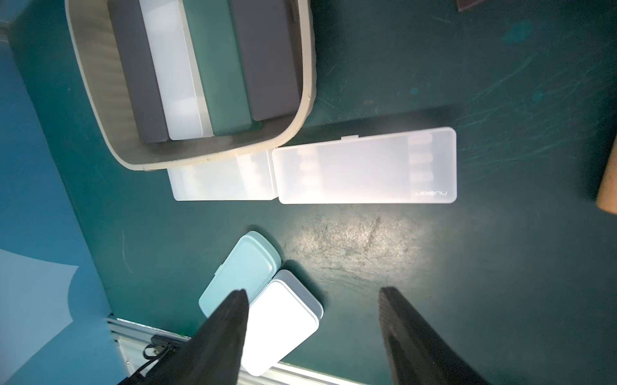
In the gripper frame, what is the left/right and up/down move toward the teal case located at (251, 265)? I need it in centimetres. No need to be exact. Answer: left 9 and down 16
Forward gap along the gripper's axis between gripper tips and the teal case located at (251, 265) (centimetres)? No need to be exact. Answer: 18
